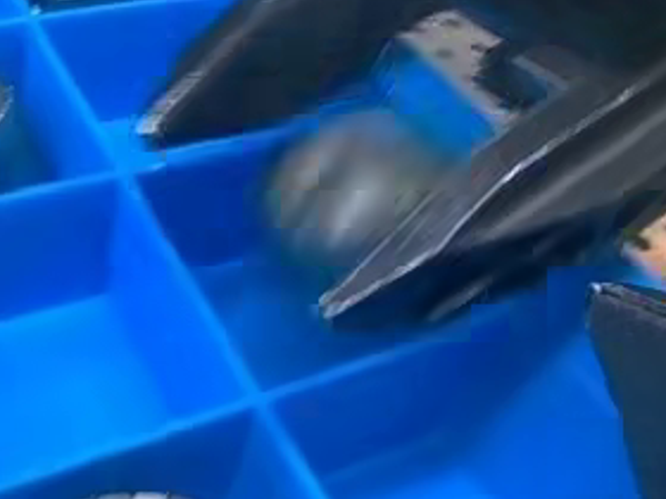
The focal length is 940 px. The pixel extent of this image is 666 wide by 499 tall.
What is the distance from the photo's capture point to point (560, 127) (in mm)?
139

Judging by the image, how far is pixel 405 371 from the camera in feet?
0.56

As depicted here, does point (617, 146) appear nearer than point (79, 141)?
Yes

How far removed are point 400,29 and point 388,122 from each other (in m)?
0.02

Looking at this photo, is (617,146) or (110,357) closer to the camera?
(617,146)

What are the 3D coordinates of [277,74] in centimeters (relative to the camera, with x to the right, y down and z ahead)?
(-1.2, -3.5, 18.7)

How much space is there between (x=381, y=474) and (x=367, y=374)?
0.03 m

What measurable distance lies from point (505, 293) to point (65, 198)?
3.29 inches

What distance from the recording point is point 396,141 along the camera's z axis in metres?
0.18

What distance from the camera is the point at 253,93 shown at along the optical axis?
186 millimetres

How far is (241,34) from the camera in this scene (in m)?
0.18

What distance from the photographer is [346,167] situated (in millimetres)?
178

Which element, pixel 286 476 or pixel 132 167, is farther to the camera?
pixel 132 167

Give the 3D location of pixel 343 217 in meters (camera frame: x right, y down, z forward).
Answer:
(0.001, -0.006, 0.174)

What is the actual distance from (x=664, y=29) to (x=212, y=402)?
3.87 inches

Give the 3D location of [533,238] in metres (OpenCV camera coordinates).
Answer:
(0.028, -0.001, 0.139)

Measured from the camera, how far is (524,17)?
0.590ft

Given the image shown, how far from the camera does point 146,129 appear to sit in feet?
0.57

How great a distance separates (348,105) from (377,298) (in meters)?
0.07

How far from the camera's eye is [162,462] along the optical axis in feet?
0.50

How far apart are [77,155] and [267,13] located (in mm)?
52
